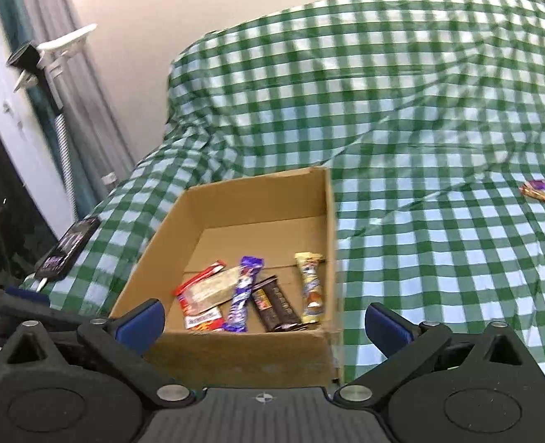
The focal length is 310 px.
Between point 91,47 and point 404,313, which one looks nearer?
point 404,313

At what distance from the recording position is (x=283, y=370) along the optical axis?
0.31 m

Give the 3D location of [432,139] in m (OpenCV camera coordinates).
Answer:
(0.358, -0.183, 0.611)

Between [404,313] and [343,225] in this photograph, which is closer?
[404,313]

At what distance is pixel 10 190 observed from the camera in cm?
93.9

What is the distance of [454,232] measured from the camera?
48.2 cm

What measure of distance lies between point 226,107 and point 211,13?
347 millimetres

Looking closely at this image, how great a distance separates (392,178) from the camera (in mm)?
631

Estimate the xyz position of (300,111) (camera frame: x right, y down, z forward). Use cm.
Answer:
(6.9, -27.0, 73.0)

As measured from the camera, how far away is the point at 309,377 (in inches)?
12.37

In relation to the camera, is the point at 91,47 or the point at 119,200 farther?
the point at 91,47

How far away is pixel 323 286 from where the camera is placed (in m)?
0.43

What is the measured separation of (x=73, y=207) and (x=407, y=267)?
893 millimetres

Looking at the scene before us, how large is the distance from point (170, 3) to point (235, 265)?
85.6 centimetres

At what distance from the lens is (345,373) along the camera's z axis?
1.130 feet

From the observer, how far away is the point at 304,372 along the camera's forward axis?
1.010 ft

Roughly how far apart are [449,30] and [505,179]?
374 mm
